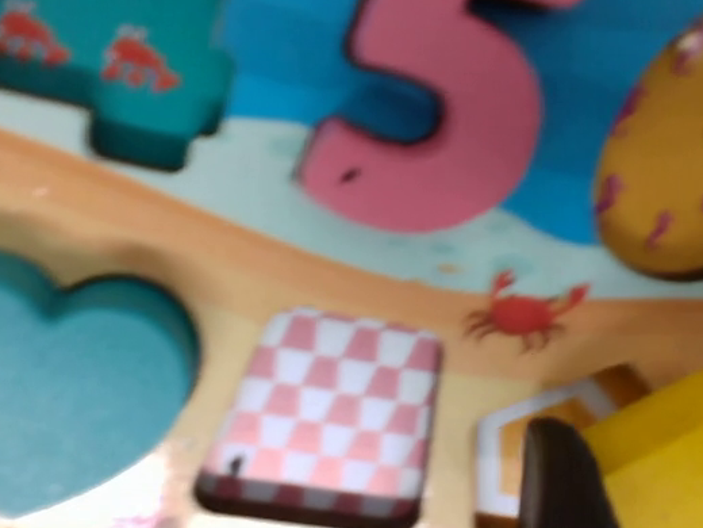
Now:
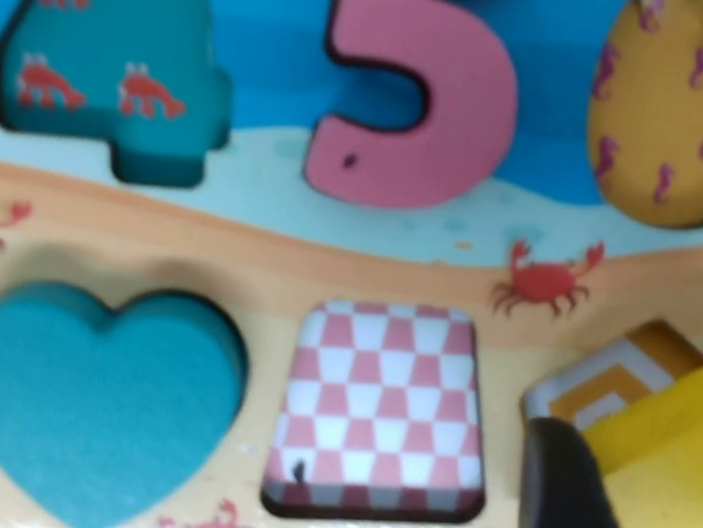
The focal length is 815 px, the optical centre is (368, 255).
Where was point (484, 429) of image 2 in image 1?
[433, 445]
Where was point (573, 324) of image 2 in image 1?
[542, 360]
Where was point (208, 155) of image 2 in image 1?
[197, 140]
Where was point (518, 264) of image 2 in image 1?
[499, 294]
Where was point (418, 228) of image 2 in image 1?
[406, 245]
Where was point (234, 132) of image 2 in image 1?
[229, 119]
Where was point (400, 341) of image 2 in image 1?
[363, 352]
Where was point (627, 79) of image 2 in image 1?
[647, 122]
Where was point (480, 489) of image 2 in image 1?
[417, 500]
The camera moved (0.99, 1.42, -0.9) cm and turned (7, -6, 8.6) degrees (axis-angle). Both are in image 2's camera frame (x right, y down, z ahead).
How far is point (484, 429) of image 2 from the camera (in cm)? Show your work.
Match in image 1: (433, 445)
Lens distortion: small
Without the rotation = (433, 445) rotated by (-7, 6, -8.6) degrees = (561, 538)
Parallax in y = 538 - 429 = 109 px
Pixels from centre = 538 - 255 = 283 px
Depth = (focal length * move down - pixels from centre * move ahead) / parallax = (815 * 1.42 - 283 * (-0.9)) / 109 = (1157.3 - (-254.7)) / 109 = 1412 / 109 = 13.0 cm
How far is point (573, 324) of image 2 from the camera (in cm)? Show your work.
Match in image 1: (542, 360)
Lens distortion: small
Without the rotation = (542, 360) rotated by (-7, 6, -8.6) degrees = (661, 432)
Parallax in y = 432 - 324 = 108 px
Pixels from centre = 432 - 255 = 177 px
Depth = (focal length * move down - pixels from centre * move ahead) / parallax = (815 * 1.42 - 177 * (-0.9)) / 108 = (1157.3 - (-159.3)) / 108 = 1316.6 / 108 = 12.2 cm
